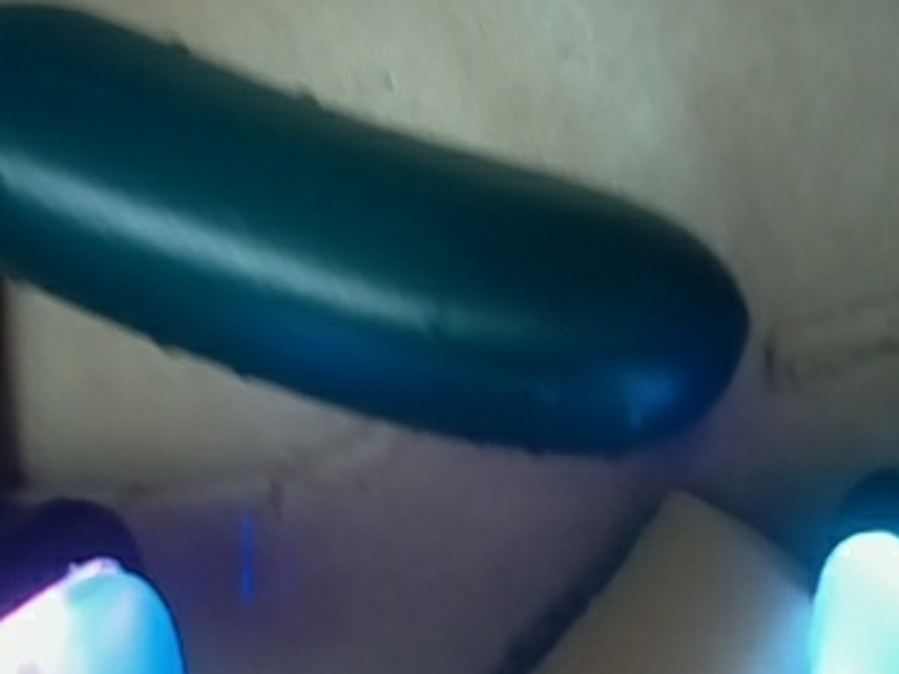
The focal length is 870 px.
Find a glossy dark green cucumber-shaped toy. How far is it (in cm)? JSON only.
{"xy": [403, 280], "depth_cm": 6.3}
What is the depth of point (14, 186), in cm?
6.3
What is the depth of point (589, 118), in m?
0.084
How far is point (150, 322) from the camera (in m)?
0.066
